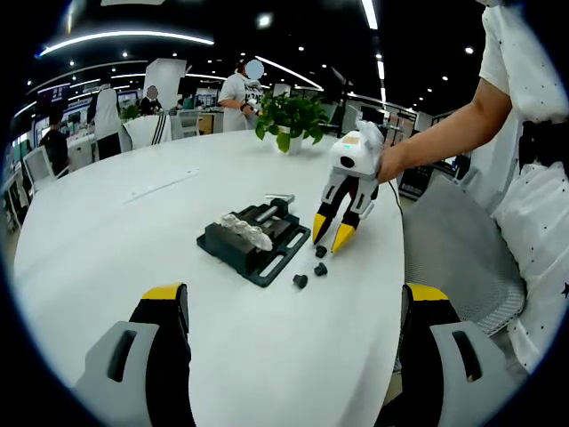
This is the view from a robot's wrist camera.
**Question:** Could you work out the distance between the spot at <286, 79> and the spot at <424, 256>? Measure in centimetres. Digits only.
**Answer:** 628.6

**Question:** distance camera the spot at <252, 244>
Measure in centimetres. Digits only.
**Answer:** 22.8

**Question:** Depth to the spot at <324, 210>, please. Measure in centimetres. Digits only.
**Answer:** 31.2

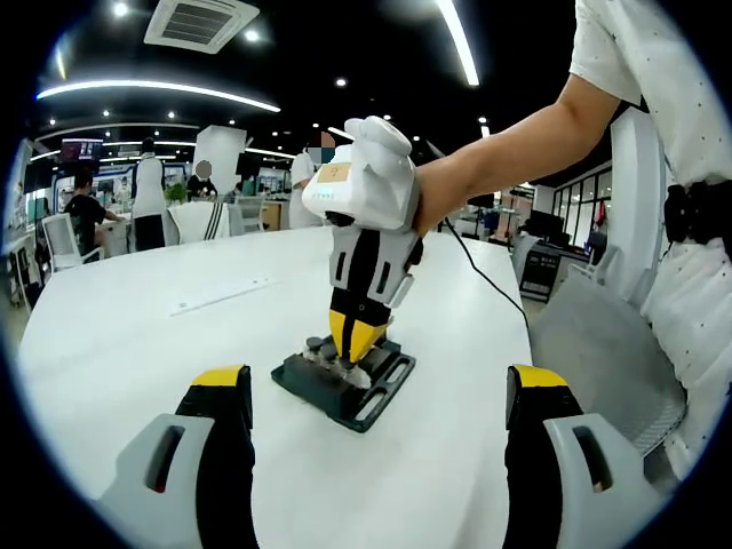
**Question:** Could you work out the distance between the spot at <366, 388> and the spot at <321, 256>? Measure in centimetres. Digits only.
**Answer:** 65.0

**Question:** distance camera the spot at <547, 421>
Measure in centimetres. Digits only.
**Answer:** 5.3

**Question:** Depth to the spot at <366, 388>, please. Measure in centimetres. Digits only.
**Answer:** 23.7

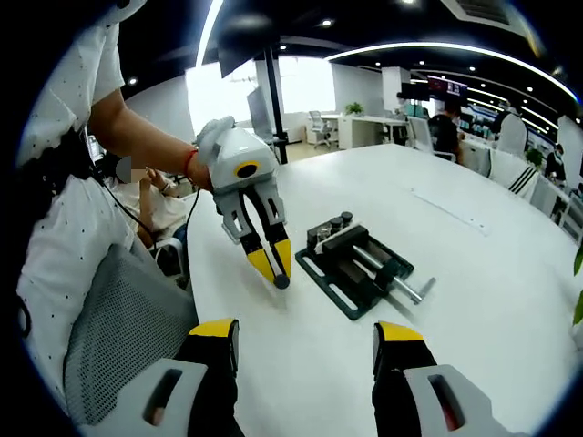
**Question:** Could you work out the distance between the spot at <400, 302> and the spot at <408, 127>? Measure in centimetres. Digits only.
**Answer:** 463.1

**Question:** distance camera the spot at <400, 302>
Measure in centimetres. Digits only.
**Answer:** 23.1

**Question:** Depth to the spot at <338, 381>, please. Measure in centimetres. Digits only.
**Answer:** 16.1

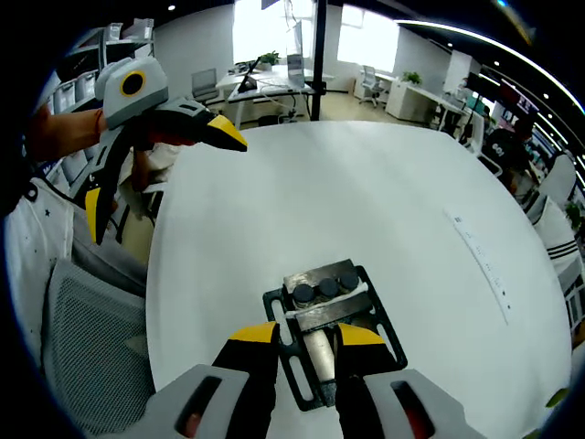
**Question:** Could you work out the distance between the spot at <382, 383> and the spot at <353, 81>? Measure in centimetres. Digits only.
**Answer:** 516.5

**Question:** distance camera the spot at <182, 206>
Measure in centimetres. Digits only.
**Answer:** 32.0

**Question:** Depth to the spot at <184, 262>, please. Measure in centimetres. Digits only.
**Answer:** 25.0

